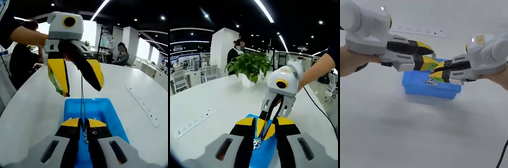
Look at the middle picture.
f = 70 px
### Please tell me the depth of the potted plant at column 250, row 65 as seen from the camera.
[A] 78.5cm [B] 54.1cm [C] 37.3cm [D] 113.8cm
[B]

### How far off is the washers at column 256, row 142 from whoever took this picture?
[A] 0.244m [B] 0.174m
[B]

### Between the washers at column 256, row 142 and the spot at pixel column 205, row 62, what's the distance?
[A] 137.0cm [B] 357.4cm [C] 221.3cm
[B]

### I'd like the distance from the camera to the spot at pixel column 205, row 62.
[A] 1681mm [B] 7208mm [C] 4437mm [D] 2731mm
[D]

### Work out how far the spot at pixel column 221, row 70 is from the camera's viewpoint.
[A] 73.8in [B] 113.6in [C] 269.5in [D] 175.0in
[B]

